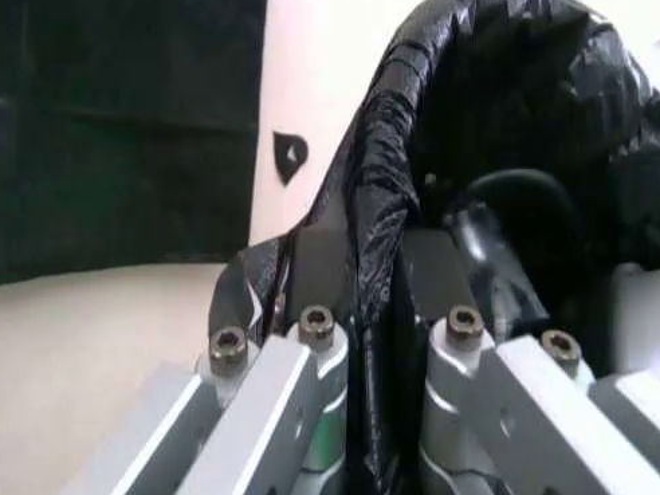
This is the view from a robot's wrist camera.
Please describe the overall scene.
The view looks past grey mechanical gripper parts with metal bolts towards a large mass of shiny, crinkled black plastic. Behind it are pale, off-white surfaces, and a dark area fills the upper left. A small dark, teardrop-shaped mark or object appears on the pale surface near the centre.
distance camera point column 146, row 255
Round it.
42 centimetres
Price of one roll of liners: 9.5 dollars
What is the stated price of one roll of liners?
The stated price of one roll of liners is 9.5 dollars.
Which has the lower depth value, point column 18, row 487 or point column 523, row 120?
Point column 523, row 120
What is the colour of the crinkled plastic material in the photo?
The crinkled plastic material is black.
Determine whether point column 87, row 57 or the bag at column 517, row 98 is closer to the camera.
The bag at column 517, row 98
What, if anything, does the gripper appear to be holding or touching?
The gripper appears to be in contact with a gathered fold of crinkled black plastic between its fingers.
